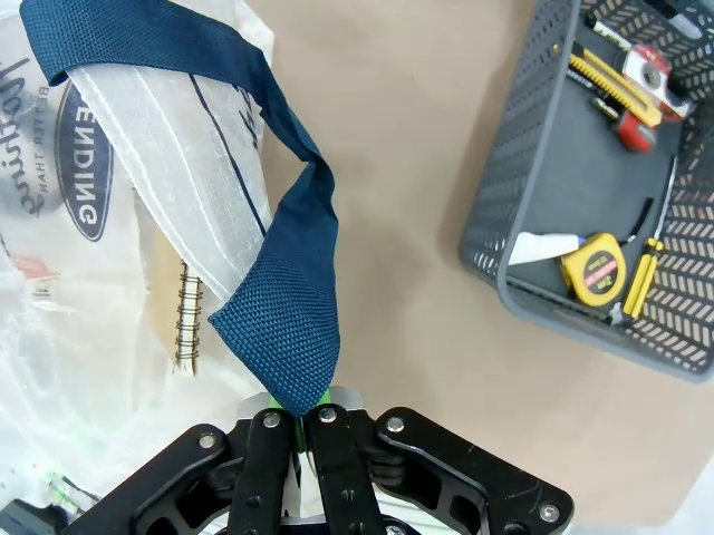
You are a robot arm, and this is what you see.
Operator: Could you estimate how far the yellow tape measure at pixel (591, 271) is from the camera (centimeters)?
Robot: Approx. 30.9 centimeters.
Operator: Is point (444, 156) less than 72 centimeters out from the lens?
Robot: Yes.
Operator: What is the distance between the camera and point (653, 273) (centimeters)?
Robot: Approx. 31.1 centimeters.
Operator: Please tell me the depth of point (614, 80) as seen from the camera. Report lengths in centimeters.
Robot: Approx. 27.9 centimeters.
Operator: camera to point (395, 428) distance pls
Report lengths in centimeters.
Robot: Approx. 10.0 centimeters.
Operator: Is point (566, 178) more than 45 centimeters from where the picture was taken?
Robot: No.
